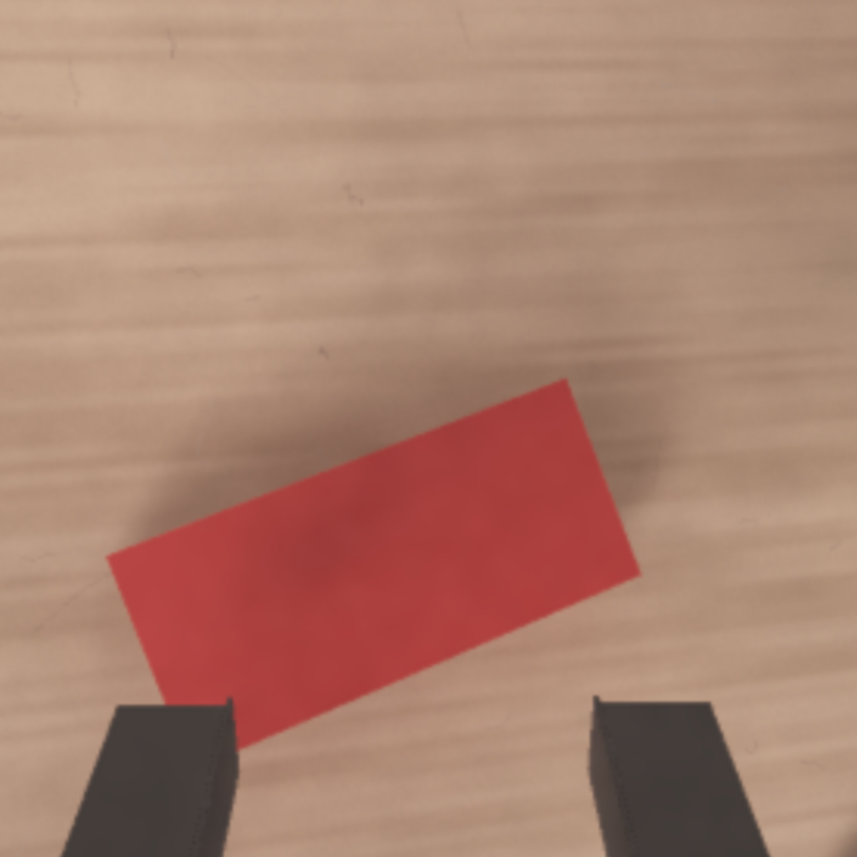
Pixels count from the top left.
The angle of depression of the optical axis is 75 deg.
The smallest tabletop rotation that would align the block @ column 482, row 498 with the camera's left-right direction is 22 deg.
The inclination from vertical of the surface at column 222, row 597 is 90 deg.
